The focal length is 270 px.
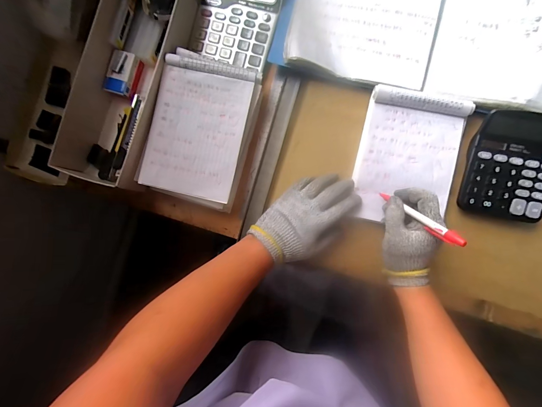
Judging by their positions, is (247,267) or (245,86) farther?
(245,86)

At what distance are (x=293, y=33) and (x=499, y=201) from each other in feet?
1.311

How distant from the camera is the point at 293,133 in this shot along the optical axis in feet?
1.472

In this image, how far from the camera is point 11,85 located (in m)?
0.453

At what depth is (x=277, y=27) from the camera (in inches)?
17.51

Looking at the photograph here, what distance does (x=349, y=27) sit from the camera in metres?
0.429

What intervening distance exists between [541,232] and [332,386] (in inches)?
15.15

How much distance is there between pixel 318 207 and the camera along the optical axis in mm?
391

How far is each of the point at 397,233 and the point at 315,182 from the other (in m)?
0.132

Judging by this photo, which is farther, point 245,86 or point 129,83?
point 129,83

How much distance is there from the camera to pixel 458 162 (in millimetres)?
414

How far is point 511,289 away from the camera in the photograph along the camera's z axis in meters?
0.409

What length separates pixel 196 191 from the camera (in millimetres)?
416

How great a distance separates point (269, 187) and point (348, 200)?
5.10 inches

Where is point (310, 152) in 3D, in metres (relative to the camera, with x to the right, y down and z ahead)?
(0.064, -0.083, 0.439)

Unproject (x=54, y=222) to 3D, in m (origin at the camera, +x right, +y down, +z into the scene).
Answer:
(-0.550, 0.048, 0.687)

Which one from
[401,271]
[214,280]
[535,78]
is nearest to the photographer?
[214,280]

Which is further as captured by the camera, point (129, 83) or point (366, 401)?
point (129, 83)

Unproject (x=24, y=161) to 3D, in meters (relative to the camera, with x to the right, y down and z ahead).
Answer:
(-0.440, -0.075, 0.481)

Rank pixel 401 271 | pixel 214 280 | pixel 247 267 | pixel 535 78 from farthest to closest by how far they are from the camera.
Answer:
pixel 535 78
pixel 401 271
pixel 247 267
pixel 214 280

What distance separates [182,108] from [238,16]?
0.619 feet

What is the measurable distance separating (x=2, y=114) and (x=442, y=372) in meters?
0.742

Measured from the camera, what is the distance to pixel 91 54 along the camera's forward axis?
1.395ft
